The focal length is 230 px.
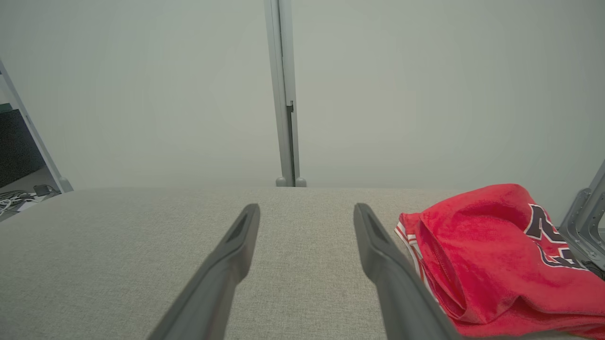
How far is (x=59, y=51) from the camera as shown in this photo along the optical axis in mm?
743

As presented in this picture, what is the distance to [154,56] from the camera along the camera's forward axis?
72.0 cm

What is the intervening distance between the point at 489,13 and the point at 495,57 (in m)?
0.11

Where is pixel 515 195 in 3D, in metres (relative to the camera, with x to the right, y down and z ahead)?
(0.256, 0.009, 0.268)

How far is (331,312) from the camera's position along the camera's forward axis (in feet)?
0.80

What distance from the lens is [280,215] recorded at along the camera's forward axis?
0.41 meters

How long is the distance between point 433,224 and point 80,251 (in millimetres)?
511

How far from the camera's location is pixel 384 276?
7.5 cm

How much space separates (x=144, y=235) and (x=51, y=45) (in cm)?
89.1

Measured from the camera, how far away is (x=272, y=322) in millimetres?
238

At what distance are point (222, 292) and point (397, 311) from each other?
0.162 ft

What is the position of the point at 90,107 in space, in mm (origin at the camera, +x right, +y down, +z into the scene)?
(-765, -292, 823)

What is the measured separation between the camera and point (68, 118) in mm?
853

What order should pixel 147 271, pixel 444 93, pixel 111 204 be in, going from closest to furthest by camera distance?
1. pixel 147 271
2. pixel 111 204
3. pixel 444 93

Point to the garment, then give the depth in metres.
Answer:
(487,254), 0.240 metres

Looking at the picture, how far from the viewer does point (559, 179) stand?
71.7 centimetres

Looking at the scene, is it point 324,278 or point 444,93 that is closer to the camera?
point 324,278

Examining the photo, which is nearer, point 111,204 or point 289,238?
point 289,238
